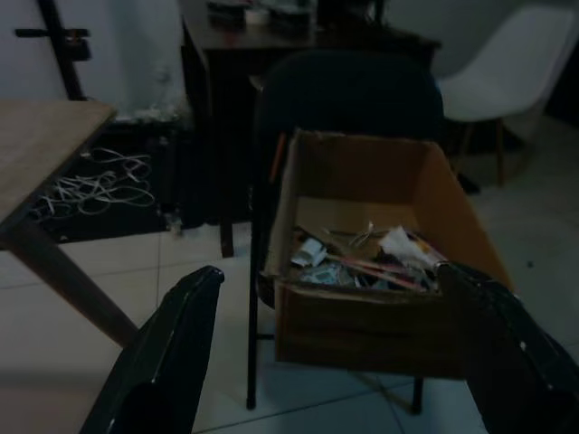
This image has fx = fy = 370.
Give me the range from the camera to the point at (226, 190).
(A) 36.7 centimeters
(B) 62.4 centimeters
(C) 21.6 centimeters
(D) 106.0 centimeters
D
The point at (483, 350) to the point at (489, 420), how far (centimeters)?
1.5 centimeters.
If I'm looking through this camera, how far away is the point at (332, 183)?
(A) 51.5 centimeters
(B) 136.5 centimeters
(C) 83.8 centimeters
C
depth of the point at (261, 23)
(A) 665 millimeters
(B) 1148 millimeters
B
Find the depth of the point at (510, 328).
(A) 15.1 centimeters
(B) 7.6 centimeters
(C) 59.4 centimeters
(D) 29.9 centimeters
B
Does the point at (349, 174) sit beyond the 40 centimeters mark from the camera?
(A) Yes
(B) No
A
